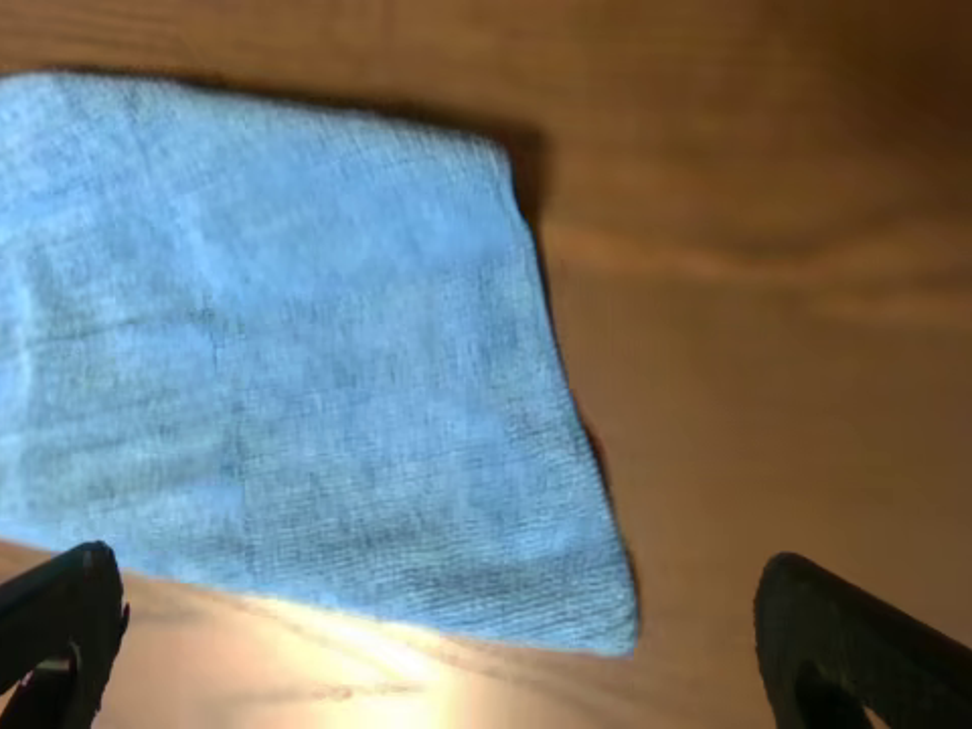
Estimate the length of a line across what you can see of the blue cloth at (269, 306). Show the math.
True size ≈ 20.5 cm
Endpoints: (225, 588), (302, 106)
Size in the image = √((302 − 225)² + (588 − 106)²) = 488 px
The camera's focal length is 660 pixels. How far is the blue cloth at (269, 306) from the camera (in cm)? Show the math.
Depth = focal length × true size / size in the image = 660 × 20.5 / 488 = 27.7 cm
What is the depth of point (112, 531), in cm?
29.8
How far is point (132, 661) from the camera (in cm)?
31.4
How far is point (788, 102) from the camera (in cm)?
22.4
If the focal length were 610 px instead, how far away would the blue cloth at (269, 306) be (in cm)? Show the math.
Depth = focal length × true size / size in the image = 610 × 20.5 / 488 = 25.6 cm
